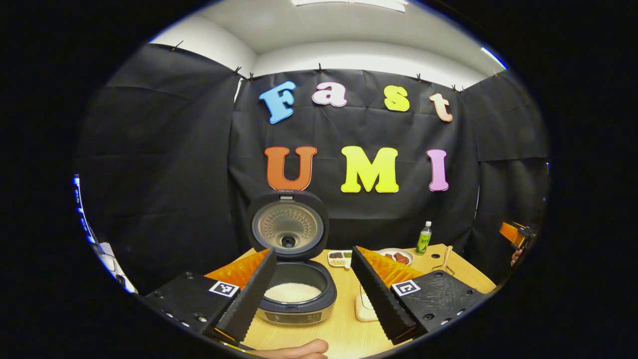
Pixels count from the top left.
Q: distance between the point at x=344, y=89 and the point at x=275, y=229 (cm)? Just the number. 101.7
Depth estimate for the point at x=361, y=136, please. Answer in cm. Just the number. 87.9
Depth of the point at x=308, y=234 from the viewer (cm)? Just the number. 39.9
i need the depth for the point at x=293, y=102
Answer in cm. Just the number. 91.3
At what distance from the camera does the point at x=281, y=181 appear (cm)? Just the number. 89.8
